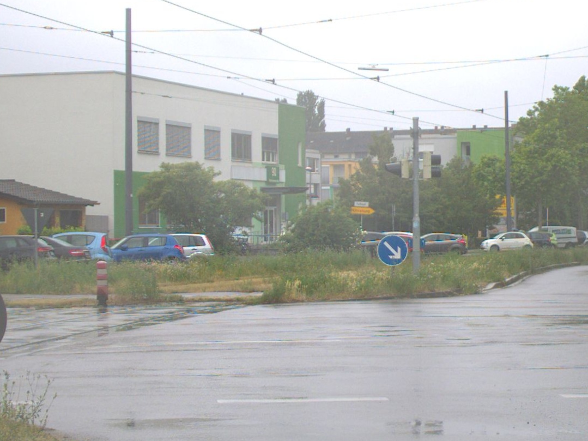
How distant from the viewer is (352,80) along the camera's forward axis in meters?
36.1

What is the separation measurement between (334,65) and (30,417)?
960 inches

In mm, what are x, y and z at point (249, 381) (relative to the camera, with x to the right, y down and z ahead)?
(-420, 1502, 17589)

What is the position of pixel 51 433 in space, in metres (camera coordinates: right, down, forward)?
(-1.48, 1.30, 11.48)

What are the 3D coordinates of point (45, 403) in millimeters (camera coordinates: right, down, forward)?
(-1625, 1188, 12281)

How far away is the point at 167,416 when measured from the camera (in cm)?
1442

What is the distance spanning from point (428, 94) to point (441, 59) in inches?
28.8

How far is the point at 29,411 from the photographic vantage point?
12145 millimetres

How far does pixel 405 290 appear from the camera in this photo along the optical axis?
3524 centimetres

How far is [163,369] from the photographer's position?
1880 centimetres

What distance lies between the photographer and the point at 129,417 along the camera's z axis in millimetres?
14523

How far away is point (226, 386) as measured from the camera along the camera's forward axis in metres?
16.8

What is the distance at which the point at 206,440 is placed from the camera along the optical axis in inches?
499

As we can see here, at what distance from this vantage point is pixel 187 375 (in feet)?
59.6
